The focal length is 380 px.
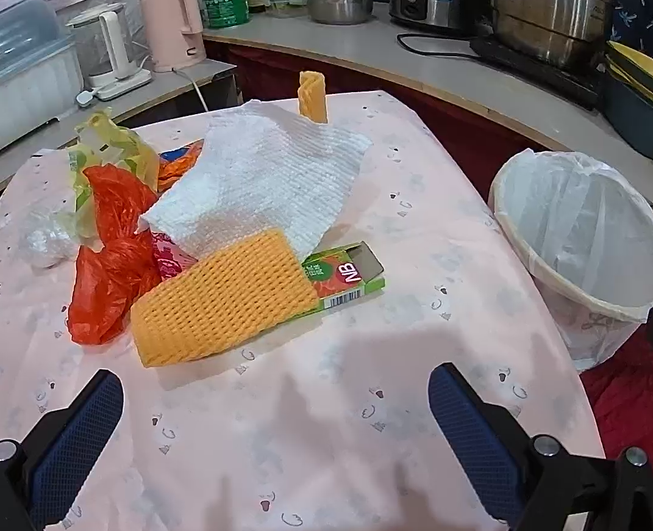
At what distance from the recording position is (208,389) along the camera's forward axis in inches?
9.76

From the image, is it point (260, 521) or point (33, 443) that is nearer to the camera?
point (33, 443)

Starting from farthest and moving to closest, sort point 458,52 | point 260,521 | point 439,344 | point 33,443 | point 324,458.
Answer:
1. point 458,52
2. point 439,344
3. point 324,458
4. point 260,521
5. point 33,443

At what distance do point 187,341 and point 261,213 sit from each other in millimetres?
111

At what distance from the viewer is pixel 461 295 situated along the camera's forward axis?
0.986 feet

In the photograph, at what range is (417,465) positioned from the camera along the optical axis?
8.34 inches

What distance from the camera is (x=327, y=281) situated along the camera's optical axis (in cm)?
28.8

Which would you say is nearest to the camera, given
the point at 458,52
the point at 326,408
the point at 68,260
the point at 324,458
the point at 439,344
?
the point at 324,458

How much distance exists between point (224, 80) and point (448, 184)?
634 mm

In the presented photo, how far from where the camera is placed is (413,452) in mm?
218

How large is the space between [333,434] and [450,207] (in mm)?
254

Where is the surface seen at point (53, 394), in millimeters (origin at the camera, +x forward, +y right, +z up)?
(236, -220, -110)

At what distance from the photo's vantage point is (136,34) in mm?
851

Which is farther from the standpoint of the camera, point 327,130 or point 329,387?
point 327,130

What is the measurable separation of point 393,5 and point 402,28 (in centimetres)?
6.5

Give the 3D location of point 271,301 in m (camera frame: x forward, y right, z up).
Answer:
(0.257, -0.038, -0.025)

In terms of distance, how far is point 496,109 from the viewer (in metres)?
0.48

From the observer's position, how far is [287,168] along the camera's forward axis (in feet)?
0.97

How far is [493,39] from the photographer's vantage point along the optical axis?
0.62 m

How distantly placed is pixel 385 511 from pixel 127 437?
0.18m

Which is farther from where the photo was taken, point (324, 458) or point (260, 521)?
point (324, 458)

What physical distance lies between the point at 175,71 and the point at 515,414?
3.113 feet

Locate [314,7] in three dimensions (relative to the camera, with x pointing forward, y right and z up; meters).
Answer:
(0.796, -0.006, 0.657)
